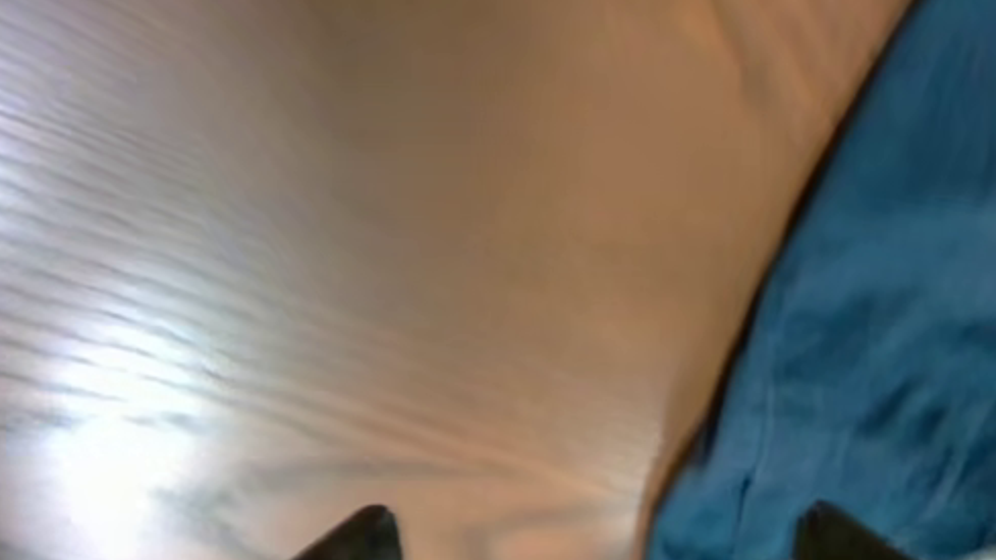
how far is the hand from the blue cloth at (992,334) at the finger tips
A. 393 millimetres
B. 653 millimetres
C. 237 millimetres
A
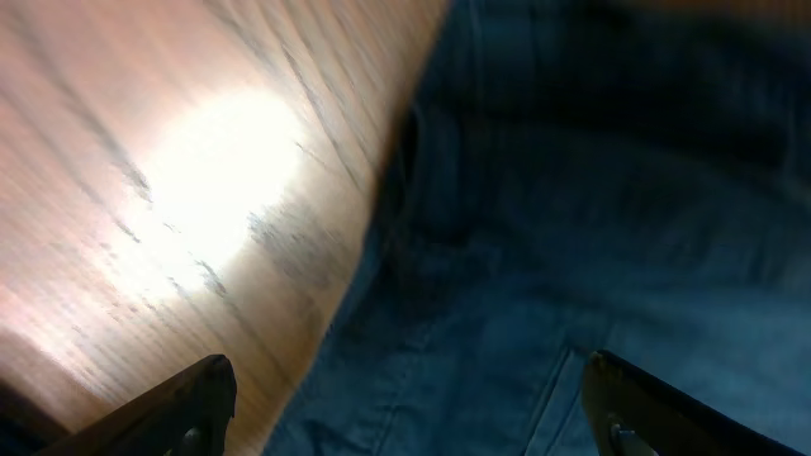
how far is the hand from the blue cloth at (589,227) at the finger tips
A. 25 millimetres
B. 107 millimetres
C. 51 millimetres
B
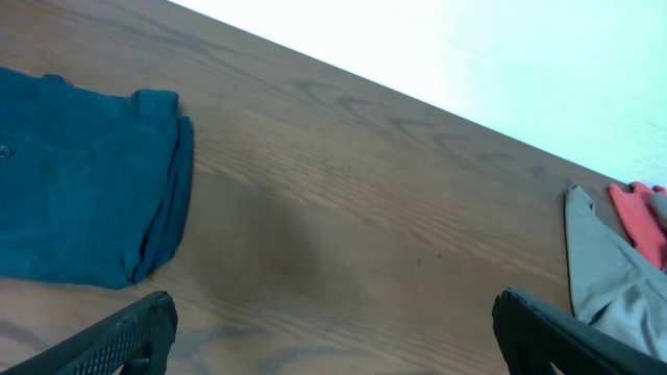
how far is the hand from the blue cloth at (96,147) at the finger tips
A. 771 millimetres
B. 416 millimetres
B
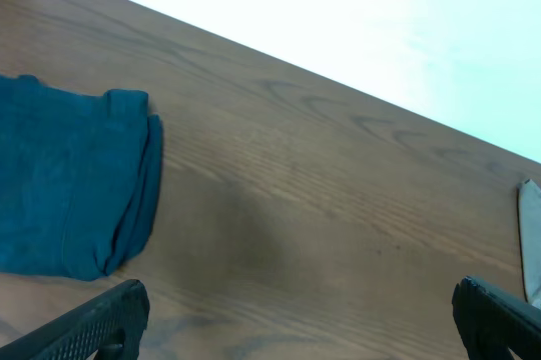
how far is the hand from the blue cloth at (71,144) at the finger tips
A. 727 millimetres
B. 239 millimetres
C. 1266 millimetres
D. 417 millimetres
D
